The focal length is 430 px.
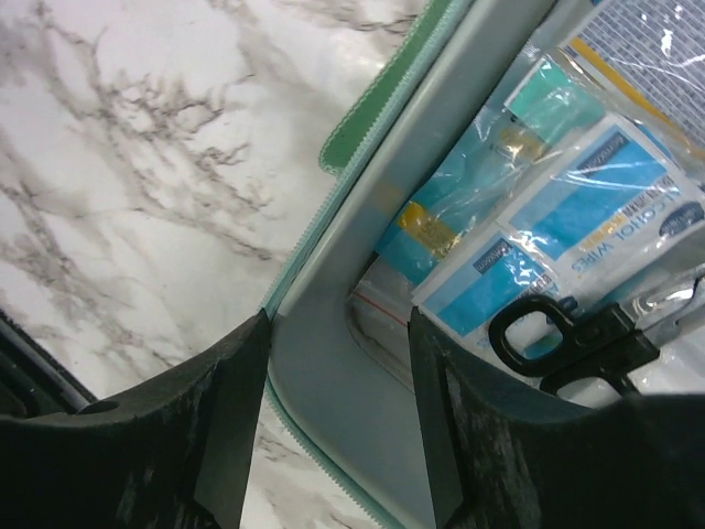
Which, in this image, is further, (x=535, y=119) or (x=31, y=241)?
(x=31, y=241)

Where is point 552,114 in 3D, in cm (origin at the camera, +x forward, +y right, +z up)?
(14.6, 6.7, 5.2)

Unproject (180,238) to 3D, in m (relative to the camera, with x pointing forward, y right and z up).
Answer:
(0.257, -0.104, 0.017)

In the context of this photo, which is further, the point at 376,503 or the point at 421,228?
the point at 421,228

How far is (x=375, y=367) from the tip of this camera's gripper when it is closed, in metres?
0.060

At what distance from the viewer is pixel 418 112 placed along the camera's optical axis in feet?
0.405

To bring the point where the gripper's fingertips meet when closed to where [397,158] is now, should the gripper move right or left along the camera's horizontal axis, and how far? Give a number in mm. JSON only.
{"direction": "right", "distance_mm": 19}

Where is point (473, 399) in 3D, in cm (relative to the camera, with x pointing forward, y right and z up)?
(7.7, 2.1, -2.4)

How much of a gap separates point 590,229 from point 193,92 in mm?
209

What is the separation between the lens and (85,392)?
31.1 cm

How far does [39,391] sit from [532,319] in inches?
14.30

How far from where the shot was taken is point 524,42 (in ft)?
0.496

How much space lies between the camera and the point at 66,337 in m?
0.307

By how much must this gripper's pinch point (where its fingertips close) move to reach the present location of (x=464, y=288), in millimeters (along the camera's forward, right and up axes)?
(17, 48, 11)

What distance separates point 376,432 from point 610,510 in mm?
135

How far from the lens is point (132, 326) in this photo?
28.3 cm

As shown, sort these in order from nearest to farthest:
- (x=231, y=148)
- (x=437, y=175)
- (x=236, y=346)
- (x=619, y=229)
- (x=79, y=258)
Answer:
(x=236, y=346), (x=619, y=229), (x=437, y=175), (x=231, y=148), (x=79, y=258)

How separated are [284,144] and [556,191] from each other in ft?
0.443

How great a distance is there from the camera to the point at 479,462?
6.8cm

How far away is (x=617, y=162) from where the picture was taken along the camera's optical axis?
139mm

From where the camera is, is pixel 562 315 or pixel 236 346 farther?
pixel 562 315

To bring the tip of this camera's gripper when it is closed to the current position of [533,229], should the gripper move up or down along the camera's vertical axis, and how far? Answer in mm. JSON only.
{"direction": "up", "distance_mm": 33}

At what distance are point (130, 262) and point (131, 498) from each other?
0.791 feet

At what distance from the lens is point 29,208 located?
0.297 meters

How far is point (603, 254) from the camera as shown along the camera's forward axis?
5.77 inches

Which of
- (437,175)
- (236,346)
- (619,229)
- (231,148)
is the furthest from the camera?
(231,148)

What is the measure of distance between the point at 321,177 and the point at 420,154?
0.083m
